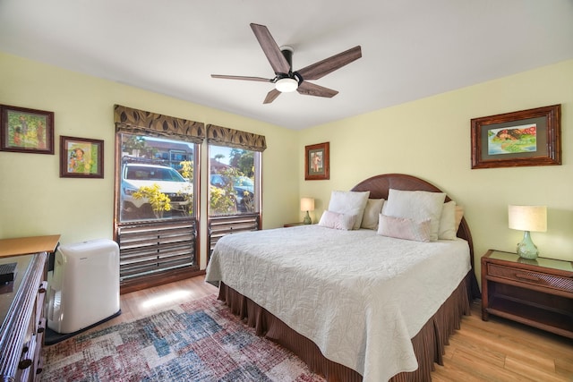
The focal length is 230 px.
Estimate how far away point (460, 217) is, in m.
2.678
